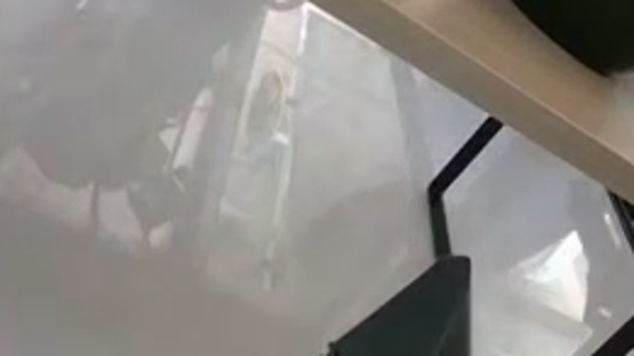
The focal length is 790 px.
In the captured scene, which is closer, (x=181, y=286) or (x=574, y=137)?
(x=574, y=137)

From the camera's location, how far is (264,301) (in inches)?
14.34

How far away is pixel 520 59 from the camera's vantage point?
268 millimetres

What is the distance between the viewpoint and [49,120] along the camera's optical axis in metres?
0.375

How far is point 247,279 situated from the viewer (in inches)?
14.52

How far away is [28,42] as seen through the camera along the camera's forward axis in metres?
0.404

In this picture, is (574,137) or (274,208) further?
(274,208)

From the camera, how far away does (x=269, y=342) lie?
13.75 inches

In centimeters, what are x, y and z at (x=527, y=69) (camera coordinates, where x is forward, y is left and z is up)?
(26.5, -7.3, 3.8)

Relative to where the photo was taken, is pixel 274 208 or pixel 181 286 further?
pixel 274 208

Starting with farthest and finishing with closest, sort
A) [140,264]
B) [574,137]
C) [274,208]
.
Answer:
[274,208]
[140,264]
[574,137]

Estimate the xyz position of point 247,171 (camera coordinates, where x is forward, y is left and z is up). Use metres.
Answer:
(0.423, 0.033, 0.003)

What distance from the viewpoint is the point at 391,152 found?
51.8 centimetres

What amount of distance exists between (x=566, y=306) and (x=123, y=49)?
0.299 metres

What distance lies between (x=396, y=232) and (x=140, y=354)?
185 mm

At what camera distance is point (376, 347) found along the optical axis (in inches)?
3.06

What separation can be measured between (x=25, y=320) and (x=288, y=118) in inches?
8.64

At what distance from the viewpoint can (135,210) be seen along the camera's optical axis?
363mm

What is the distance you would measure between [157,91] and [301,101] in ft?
0.336

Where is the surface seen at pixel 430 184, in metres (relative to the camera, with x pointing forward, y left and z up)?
(0.509, -0.074, -0.004)

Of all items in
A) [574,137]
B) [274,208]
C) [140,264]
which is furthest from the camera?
[274,208]

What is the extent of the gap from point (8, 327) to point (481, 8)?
0.639 feet

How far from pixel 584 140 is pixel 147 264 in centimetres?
18.6
